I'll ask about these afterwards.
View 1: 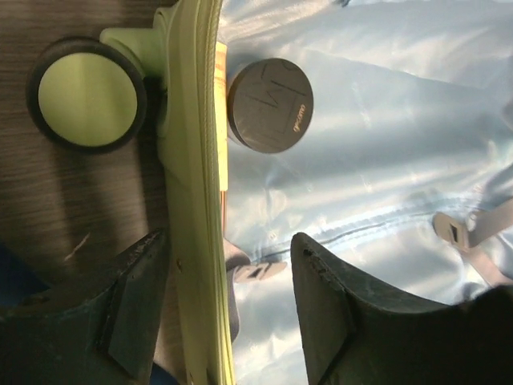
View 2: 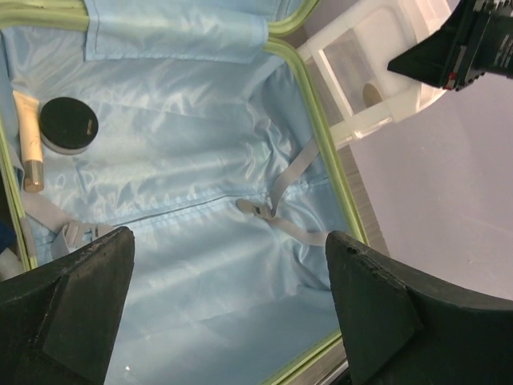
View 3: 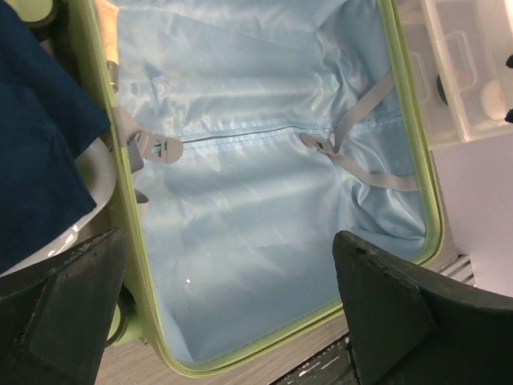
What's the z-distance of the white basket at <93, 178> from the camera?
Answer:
The white basket at <93, 178> sits about 10.2 inches away.
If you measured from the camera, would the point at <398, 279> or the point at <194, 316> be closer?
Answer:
The point at <398, 279>, I think.
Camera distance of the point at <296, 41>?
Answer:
Approximately 21.2 inches.
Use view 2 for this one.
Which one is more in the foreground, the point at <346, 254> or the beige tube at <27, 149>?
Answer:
The point at <346, 254> is closer to the camera.
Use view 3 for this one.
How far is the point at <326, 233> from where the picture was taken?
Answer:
20.5 inches or so.
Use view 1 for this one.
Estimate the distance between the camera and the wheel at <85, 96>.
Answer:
6.4 inches, roughly.
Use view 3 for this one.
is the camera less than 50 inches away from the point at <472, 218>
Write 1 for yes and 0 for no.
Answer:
1
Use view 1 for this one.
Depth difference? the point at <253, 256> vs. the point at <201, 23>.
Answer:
It's 6.3 inches farther away.
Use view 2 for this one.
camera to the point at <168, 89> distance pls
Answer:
Maybe 19.7 inches.
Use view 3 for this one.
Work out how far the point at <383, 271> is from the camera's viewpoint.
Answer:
4.0 inches.
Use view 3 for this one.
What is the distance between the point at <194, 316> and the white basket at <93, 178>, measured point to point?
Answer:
7.9 inches or so.
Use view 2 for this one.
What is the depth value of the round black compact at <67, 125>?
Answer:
Looks like 14.9 inches.
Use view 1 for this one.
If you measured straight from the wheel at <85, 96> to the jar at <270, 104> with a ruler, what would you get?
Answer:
About 4.5 inches apart.
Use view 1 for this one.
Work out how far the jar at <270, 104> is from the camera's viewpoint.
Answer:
9.1 inches, roughly.
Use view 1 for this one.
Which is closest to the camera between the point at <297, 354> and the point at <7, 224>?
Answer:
The point at <7, 224>, it seems.
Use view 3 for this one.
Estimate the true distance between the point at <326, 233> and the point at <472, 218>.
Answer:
Close to 16.8 inches.
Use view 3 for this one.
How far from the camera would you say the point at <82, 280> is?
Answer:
The camera is 4.0 inches from the point at <82, 280>.
